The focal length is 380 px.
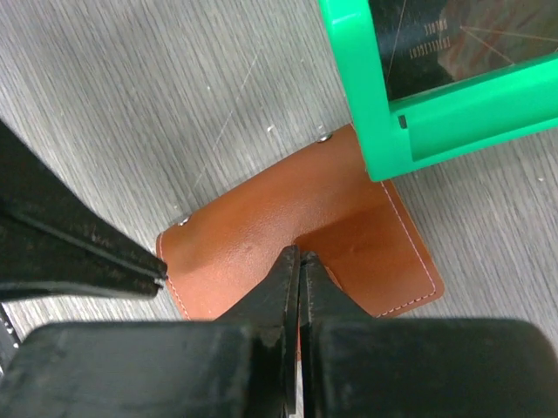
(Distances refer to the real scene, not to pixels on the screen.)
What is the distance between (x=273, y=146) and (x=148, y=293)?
3.17 inches

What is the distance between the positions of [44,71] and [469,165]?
20.0 centimetres

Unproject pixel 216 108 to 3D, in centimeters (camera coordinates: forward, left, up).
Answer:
(17.2, 2.8, 4.5)

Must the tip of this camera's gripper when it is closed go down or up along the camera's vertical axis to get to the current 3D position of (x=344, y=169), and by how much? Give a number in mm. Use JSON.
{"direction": "up", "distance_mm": 36}

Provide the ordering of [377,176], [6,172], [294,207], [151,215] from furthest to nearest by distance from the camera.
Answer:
[151,215] > [294,207] > [377,176] > [6,172]

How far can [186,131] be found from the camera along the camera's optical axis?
17.7cm

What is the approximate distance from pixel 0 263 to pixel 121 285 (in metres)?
0.04

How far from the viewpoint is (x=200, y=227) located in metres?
0.17

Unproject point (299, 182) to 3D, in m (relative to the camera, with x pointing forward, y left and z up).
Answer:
(0.154, -0.009, 0.011)

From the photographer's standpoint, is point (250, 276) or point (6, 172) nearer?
point (6, 172)

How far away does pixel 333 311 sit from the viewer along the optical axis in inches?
3.33

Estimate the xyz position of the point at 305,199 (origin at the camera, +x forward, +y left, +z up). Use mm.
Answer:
(153, -11, 4)

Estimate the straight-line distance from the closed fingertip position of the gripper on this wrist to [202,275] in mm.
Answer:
44

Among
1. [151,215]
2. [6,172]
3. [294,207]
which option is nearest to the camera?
[6,172]

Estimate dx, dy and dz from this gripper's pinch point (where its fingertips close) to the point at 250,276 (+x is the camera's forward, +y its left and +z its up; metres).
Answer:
(0.011, 0.020, -0.008)

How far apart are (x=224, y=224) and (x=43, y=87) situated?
0.11m

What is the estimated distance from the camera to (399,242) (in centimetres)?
14.6

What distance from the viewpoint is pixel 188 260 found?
166 mm

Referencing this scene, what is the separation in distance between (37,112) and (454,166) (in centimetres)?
19.7

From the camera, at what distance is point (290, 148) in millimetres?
168

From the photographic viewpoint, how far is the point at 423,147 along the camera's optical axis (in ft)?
0.41

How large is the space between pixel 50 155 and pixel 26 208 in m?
0.12

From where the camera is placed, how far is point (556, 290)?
0.501 ft

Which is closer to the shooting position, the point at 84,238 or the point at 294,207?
the point at 84,238

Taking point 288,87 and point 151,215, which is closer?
point 288,87

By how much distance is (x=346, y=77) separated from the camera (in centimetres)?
9.5

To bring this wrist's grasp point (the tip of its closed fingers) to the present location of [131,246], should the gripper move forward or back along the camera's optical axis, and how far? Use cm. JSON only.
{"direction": "back", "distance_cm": 2.8}
